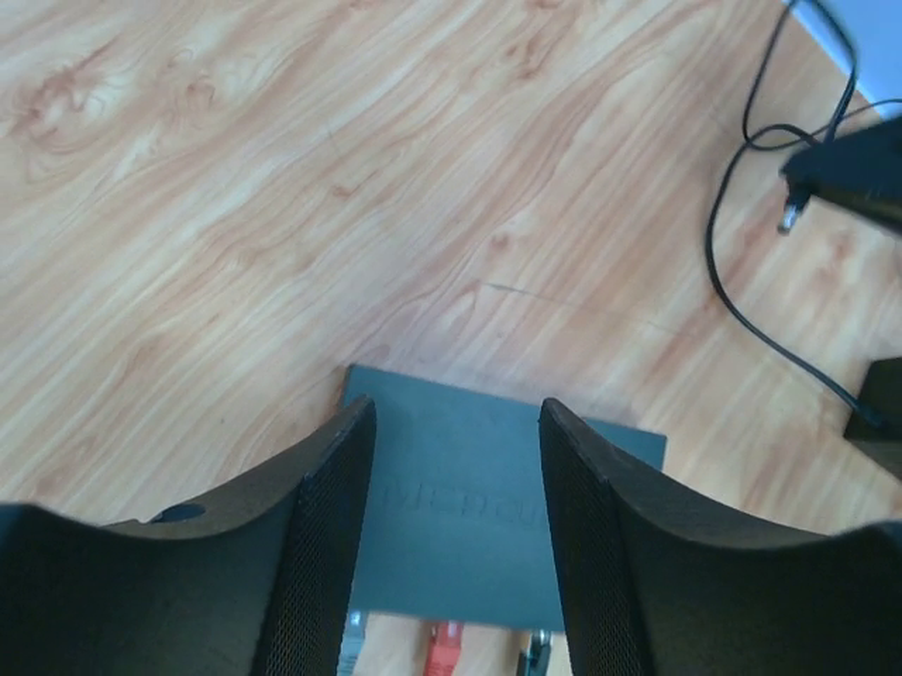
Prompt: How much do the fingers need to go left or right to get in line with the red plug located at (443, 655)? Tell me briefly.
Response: My estimate is 0.006 m left.

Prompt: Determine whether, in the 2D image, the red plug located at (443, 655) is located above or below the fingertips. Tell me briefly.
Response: The red plug located at (443, 655) appears below the fingertips in the 2D image.

